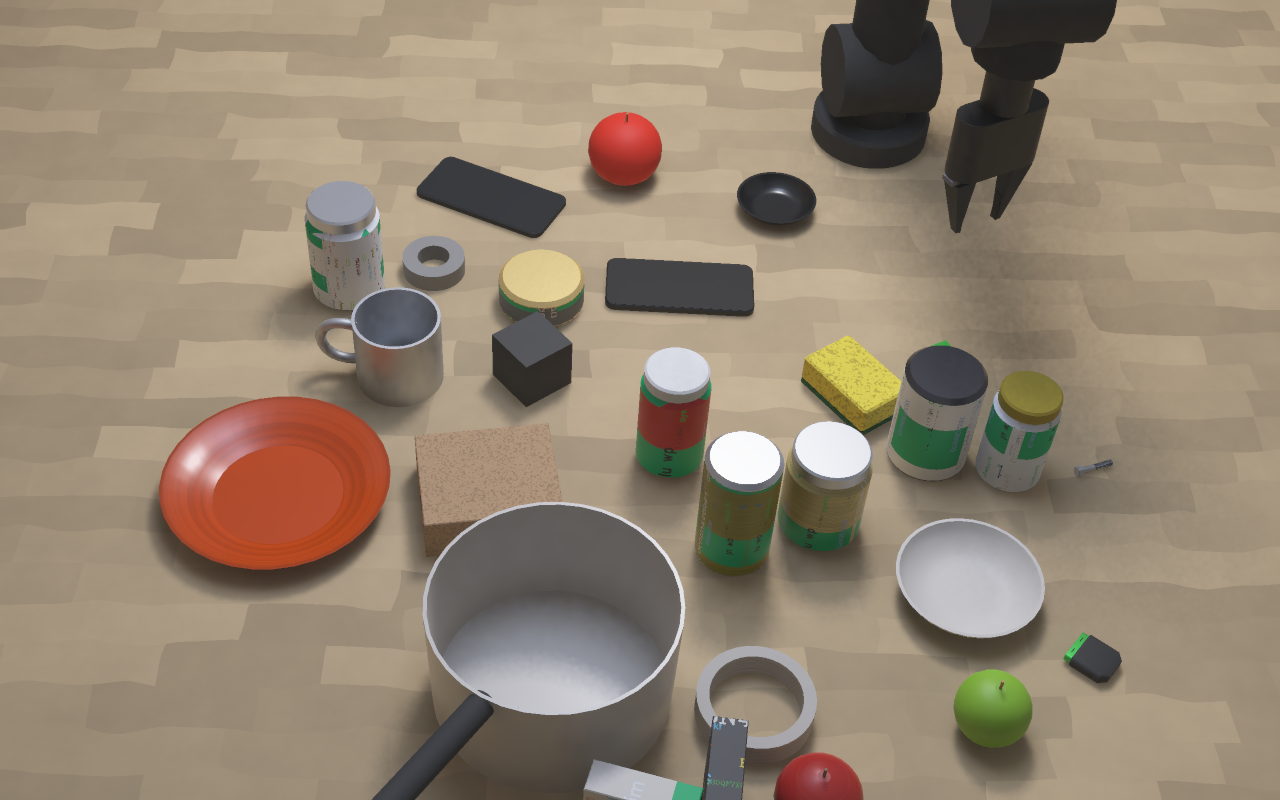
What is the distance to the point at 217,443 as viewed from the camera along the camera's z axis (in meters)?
1.477

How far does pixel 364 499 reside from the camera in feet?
4.725

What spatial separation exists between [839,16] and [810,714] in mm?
1030

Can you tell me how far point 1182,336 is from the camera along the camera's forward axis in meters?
1.659

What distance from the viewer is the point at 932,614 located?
1.394 m

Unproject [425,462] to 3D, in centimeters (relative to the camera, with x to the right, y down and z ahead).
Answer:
(-18.8, 5.5, 143.4)

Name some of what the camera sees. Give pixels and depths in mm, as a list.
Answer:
- jar [1019, 431]: 1439 mm
- bowl [970, 578]: 1427 mm

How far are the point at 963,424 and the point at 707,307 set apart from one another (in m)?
0.311

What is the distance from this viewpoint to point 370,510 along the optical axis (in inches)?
56.05

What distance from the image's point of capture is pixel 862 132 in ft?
5.931

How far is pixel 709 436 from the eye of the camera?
5.026ft

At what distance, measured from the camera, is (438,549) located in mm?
1412

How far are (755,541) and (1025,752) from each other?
276 mm

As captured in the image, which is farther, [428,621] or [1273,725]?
[1273,725]

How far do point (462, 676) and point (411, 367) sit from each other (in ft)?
1.031

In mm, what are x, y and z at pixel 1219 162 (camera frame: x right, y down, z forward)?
(658, -270, 1861)

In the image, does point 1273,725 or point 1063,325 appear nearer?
point 1273,725

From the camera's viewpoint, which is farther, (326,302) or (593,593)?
(326,302)
